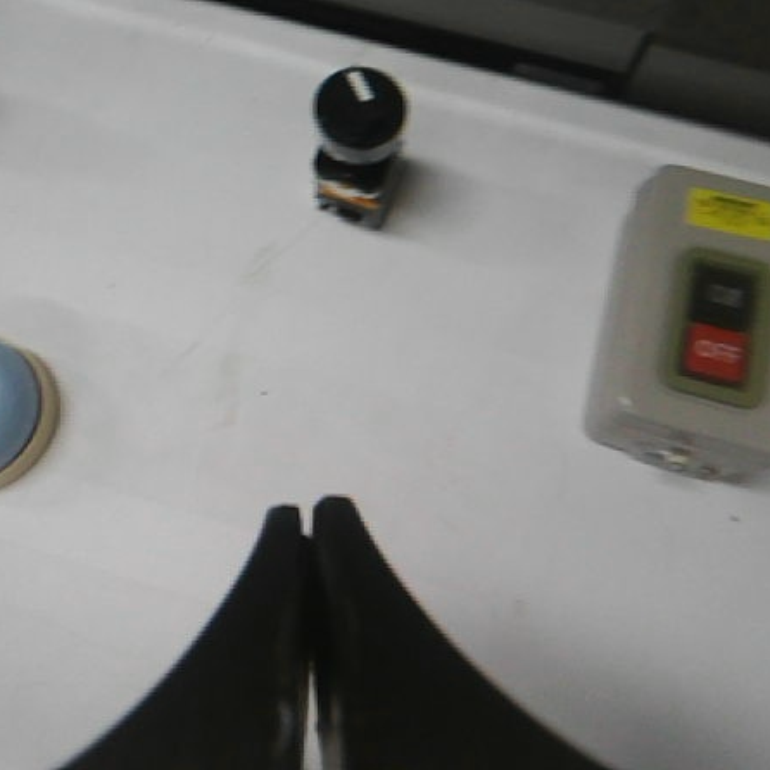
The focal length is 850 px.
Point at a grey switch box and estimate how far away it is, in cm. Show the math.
Position in the image: (694, 391)
Endpoints: (680, 471), (738, 180)
Span in the image = √((738 - 680)² + (471 - 180)²) = 297 px
Physical span ≈ 10.9 cm
Depth = focal length · physical span / span in the image = 850 · 10.9 / 297 = 31.2 cm
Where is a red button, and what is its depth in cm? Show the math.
Position in the image: (713, 351)
Endpoints: (686, 347), (746, 361)
Span in the image = √((746 - 686)² + (361 - 347)²) = 62 px
Physical span ≈ 2.0 cm
Depth = focal length · physical span / span in the image = 850 · 2.0 / 62 = 27.4 cm
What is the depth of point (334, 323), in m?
0.353
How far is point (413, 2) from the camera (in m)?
0.378
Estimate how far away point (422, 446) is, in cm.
33.6
